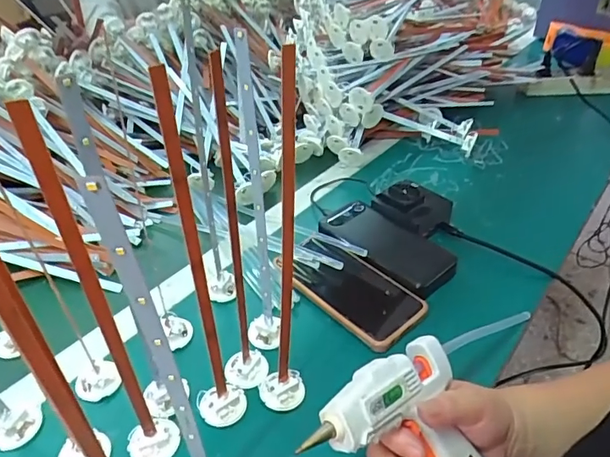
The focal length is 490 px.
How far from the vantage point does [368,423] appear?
11.37 inches

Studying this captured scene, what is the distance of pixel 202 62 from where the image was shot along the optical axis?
80.2 centimetres

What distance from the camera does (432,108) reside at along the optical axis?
793mm

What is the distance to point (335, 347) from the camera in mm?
474

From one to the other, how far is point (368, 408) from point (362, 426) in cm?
1.1

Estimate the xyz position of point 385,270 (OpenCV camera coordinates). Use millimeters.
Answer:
(86, 45, 525)

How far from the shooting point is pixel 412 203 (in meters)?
0.58

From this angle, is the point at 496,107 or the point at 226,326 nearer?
the point at 226,326

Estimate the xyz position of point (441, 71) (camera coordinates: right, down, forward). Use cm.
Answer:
(22.6, -26.0, 80.4)

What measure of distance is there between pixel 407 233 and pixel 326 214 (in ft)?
0.34

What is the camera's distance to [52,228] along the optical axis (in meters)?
0.58

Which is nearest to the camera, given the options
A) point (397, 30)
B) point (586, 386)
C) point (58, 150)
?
point (586, 386)

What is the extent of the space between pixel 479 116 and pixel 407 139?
0.390ft

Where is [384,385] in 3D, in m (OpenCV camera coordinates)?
(0.049, 0.098, 0.304)

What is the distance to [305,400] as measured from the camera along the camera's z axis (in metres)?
0.42

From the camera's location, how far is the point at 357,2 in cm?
81.8

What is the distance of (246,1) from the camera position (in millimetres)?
860

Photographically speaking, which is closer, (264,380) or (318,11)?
(264,380)

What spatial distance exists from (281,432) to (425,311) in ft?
0.60

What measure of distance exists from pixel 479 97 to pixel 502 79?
0.247ft

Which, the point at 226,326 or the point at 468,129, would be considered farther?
the point at 468,129

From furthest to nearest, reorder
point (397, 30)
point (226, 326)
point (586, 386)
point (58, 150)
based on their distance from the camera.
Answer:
point (397, 30) > point (58, 150) > point (226, 326) > point (586, 386)

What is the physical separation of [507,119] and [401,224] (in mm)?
355
